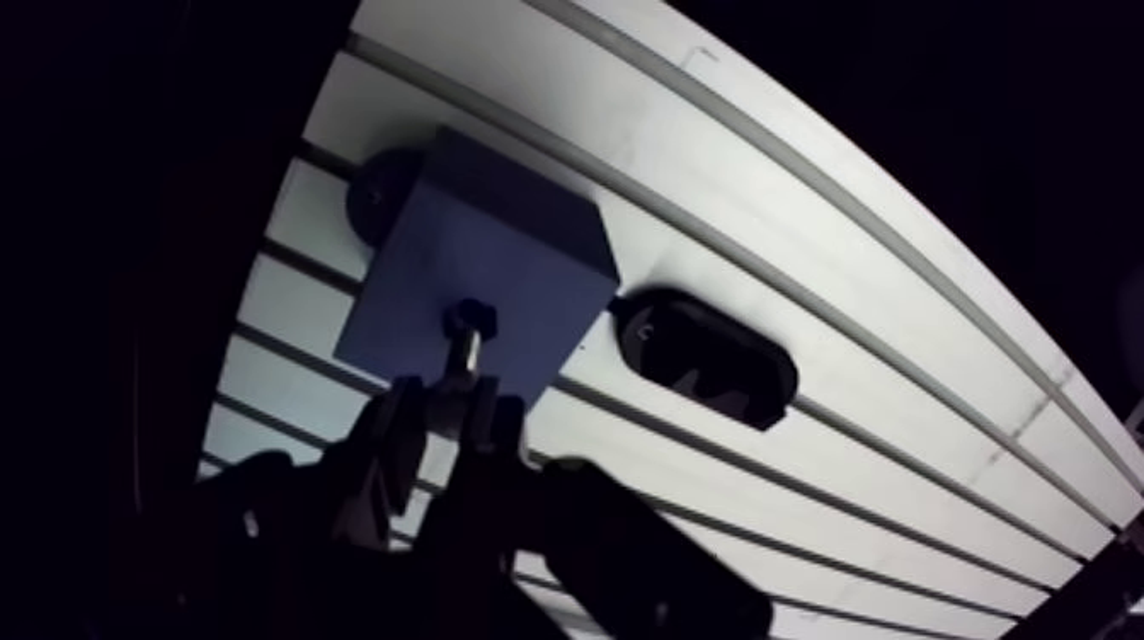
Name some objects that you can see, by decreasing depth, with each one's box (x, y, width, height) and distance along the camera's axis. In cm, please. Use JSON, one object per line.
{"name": "dark round object", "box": [346, 148, 78, 101], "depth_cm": 25.3}
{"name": "blue box", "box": [335, 128, 285, 279], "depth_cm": 19.9}

